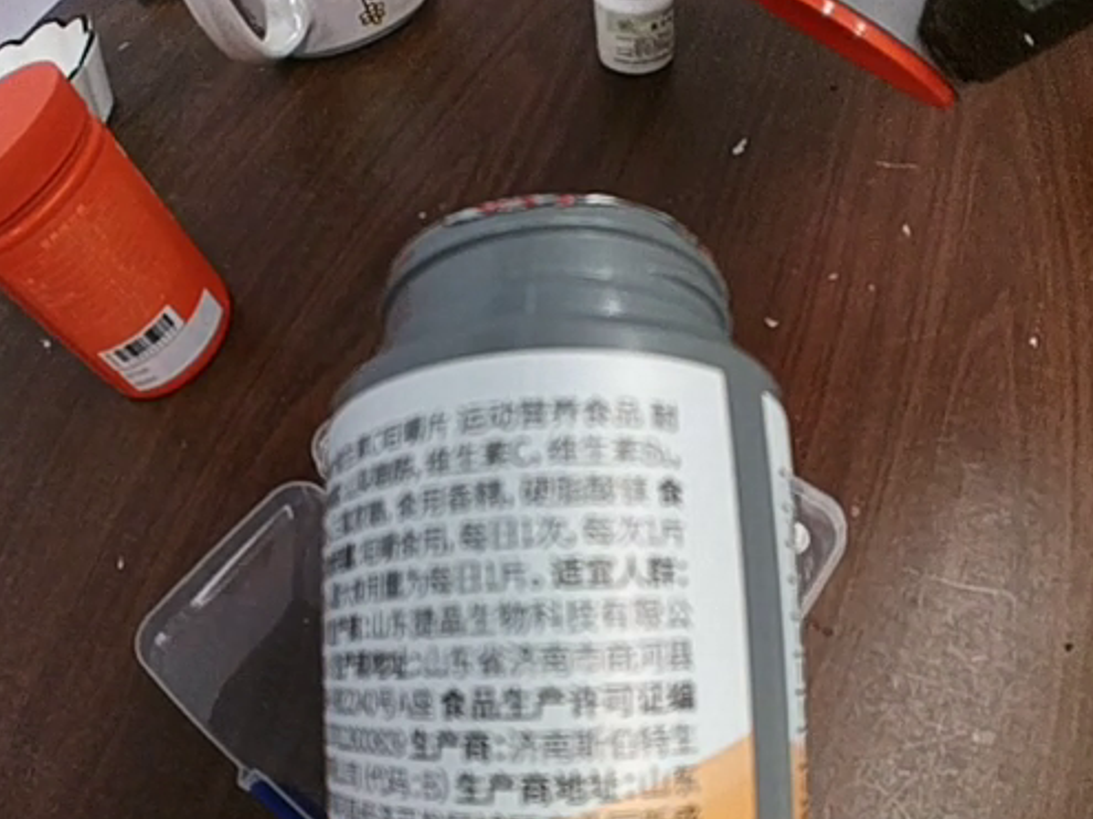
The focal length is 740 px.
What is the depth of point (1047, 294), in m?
0.201
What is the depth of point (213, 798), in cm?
17.6
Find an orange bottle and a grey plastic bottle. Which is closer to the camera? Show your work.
Orange bottle: pixel (25, 179), depth ≈ 13.4 cm
Grey plastic bottle: pixel (566, 658), depth ≈ 5.4 cm
Comparison: 5.4 < 13.4
Closer: grey plastic bottle
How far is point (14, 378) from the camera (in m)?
0.238
